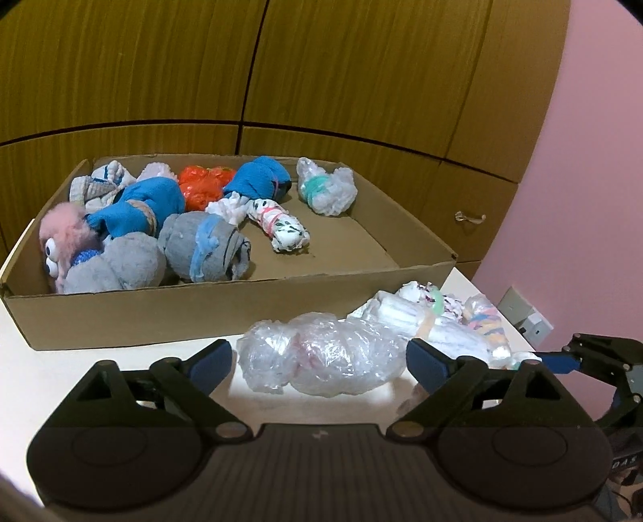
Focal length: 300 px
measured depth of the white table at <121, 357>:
120 mm
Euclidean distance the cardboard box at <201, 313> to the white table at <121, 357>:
51 mm
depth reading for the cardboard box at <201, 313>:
133 mm
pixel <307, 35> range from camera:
239 mm
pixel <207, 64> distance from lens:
222 mm
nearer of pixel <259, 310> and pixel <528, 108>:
pixel <259, 310>
